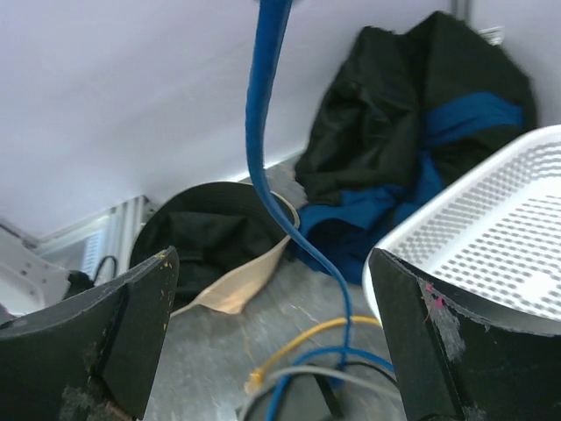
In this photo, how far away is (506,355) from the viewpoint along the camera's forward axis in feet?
0.208

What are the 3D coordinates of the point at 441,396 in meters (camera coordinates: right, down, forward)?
(0.043, 0.048, 0.089)

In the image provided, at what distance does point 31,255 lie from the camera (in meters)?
0.411

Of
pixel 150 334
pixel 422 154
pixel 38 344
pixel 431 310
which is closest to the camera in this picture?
pixel 38 344

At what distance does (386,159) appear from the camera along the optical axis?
47.1 cm

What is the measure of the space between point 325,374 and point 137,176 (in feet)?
1.840

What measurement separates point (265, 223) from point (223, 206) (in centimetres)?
8.8

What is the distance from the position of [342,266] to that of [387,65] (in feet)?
1.013

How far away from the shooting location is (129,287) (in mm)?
103

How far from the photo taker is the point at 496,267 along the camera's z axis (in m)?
0.416

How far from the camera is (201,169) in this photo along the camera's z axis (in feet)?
2.476

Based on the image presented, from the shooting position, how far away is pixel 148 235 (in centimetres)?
58.5

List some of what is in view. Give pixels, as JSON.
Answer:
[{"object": "blue cable", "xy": [263, 122]}]

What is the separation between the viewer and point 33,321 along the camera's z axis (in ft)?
0.251

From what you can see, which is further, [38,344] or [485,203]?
[485,203]

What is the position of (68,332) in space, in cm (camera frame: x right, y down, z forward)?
(-4.5, 2.6, 7.2)

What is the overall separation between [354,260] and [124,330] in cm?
40.7

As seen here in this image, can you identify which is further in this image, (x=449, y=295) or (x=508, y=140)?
(x=508, y=140)
